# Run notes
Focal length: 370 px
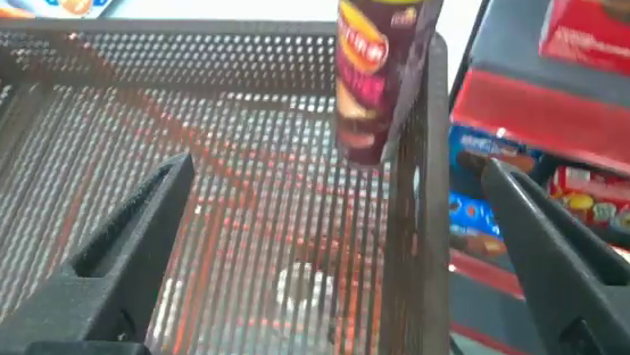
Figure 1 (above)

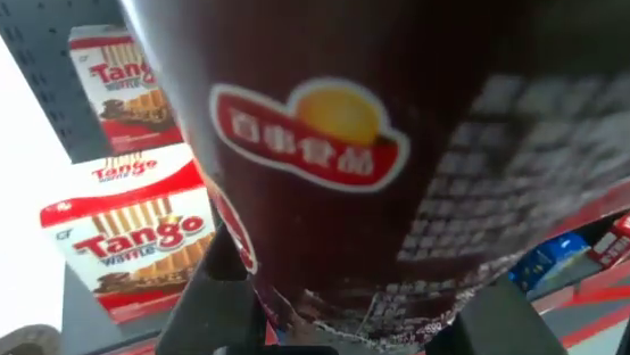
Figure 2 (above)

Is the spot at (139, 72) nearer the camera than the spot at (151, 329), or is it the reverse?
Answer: the spot at (151, 329)
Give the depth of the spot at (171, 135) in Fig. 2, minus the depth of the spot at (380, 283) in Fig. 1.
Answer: 13.6 cm
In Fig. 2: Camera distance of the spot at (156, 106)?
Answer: 44.6 cm
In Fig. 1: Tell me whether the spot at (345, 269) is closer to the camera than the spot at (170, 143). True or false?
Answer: true
